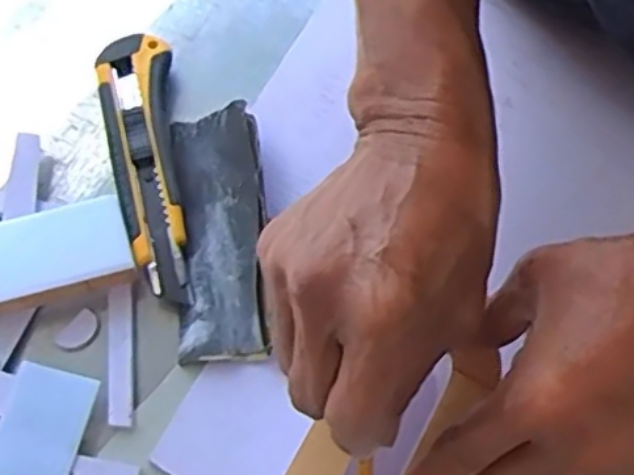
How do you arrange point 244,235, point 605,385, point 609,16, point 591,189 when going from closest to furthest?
1. point 605,385
2. point 609,16
3. point 244,235
4. point 591,189

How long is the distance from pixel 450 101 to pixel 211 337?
6.80 inches

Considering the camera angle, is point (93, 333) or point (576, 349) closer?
point (576, 349)

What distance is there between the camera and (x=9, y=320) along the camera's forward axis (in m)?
0.41

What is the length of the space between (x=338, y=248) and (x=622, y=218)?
10.18 inches

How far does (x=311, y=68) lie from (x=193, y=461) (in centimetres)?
22.9

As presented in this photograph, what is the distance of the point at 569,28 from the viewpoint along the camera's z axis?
1.550ft

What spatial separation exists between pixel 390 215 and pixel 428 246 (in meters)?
0.02

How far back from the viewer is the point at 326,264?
10.95 inches

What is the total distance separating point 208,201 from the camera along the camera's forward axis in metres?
0.43

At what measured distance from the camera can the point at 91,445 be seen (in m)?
0.39

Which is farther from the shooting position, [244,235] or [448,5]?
[244,235]

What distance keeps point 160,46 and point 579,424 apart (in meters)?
0.31

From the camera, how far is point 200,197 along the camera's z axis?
43.6cm

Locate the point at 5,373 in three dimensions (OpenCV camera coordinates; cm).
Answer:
(-15.0, 6.6, 39.5)

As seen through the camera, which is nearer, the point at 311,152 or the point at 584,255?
the point at 584,255

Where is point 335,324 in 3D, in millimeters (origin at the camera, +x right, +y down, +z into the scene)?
(6, 30, 280)

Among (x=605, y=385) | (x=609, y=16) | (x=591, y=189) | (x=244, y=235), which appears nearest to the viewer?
(x=605, y=385)

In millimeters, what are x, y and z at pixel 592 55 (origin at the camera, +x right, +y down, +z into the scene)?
(158, -104, 473)

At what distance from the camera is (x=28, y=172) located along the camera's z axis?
0.44 meters

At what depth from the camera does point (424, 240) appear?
0.918 feet

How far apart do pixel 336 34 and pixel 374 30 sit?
17.6cm

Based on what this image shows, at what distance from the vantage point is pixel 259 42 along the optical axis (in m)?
0.49
